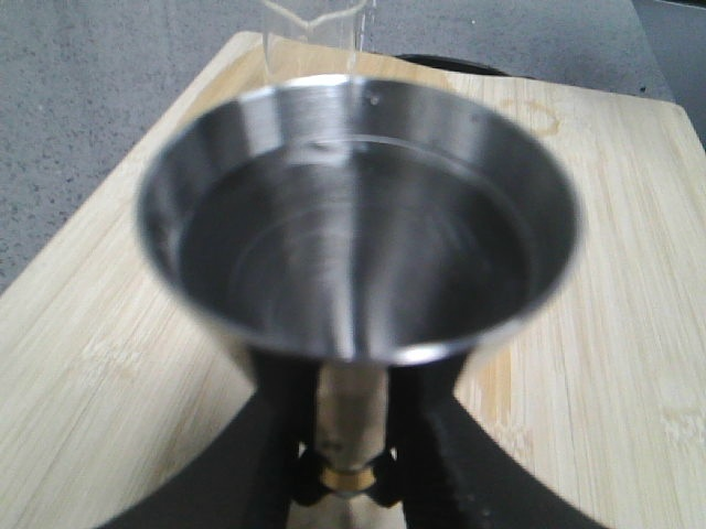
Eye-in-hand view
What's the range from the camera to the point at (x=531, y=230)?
about 8.7 cm
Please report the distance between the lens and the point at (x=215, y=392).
about 16.8 cm
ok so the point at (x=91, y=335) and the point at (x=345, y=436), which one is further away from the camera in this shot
the point at (x=91, y=335)
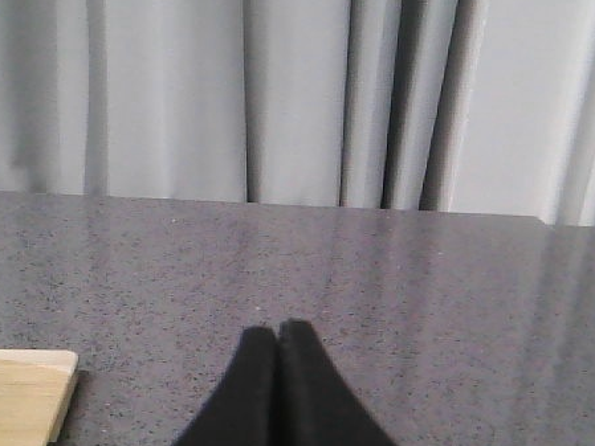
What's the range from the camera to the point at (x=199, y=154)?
about 73.3 cm
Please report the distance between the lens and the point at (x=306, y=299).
about 55.1 cm
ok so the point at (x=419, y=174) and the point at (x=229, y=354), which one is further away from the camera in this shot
the point at (x=419, y=174)
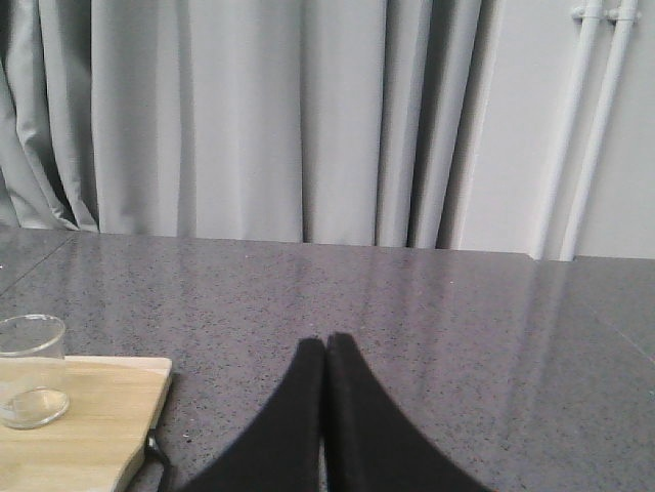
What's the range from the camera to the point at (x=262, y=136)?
about 70.2 cm
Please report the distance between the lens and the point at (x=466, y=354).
about 49.7 cm
